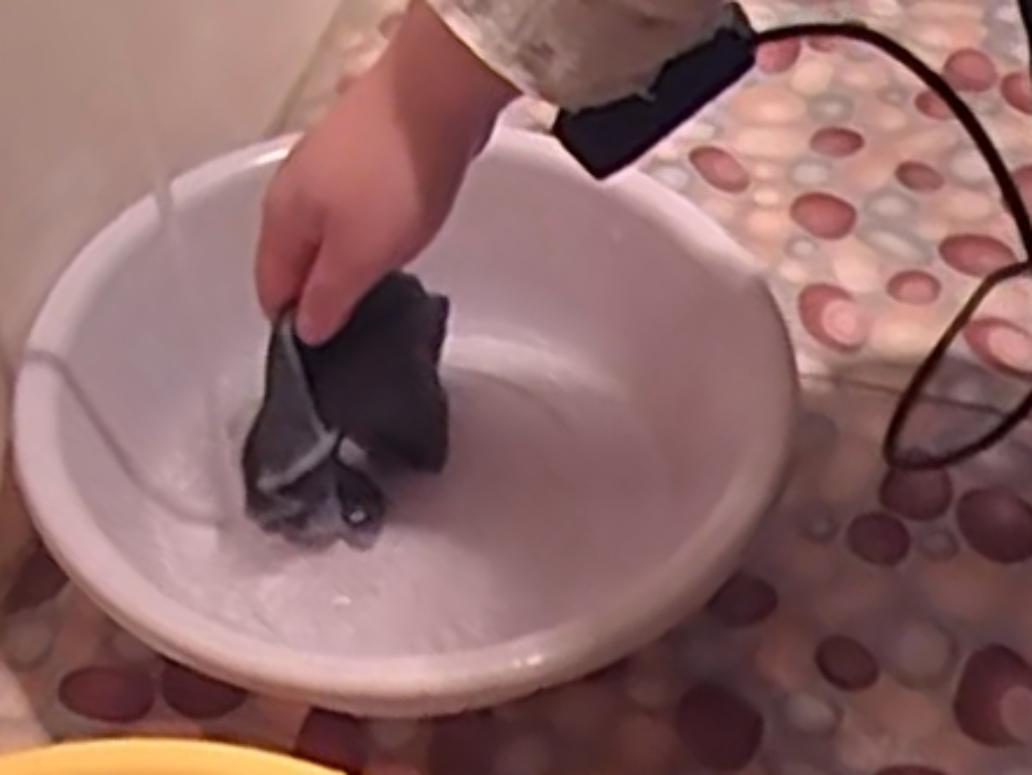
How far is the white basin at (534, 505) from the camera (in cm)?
62.0
